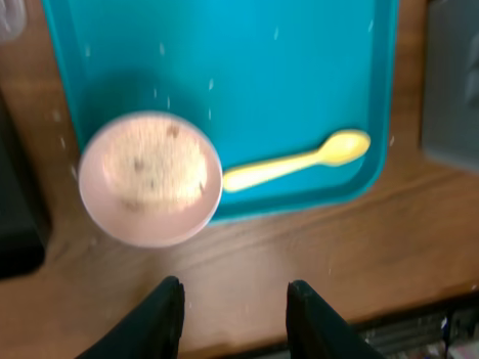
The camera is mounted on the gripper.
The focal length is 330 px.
Prompt: Quick check: fingertips to the smooth teal tray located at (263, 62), along the approach axis, how far (centimeters)?
Response: 25.6 cm

Prompt: lateral offset of the pale yellow spoon from the end effector's fingertips. I need it in centimeters.
Response: 11.4 cm to the right

Prompt: For alignment with the smooth teal tray, how should the TCP move sideways and vertically in the tool frame (centimeters)?
Response: 2.6 cm to the right, then 3.0 cm up

Prompt: What is the projected distance from the fingertips to the pale yellow spoon along the approach direction (centimeters)?
Response: 25.4 cm

